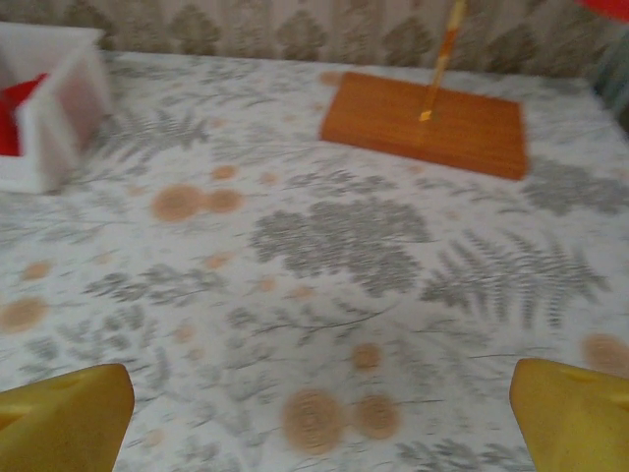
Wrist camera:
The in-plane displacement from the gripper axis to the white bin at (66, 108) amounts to 22.7 cm left and 3.0 cm up.
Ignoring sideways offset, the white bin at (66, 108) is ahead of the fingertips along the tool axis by 29.4 cm.
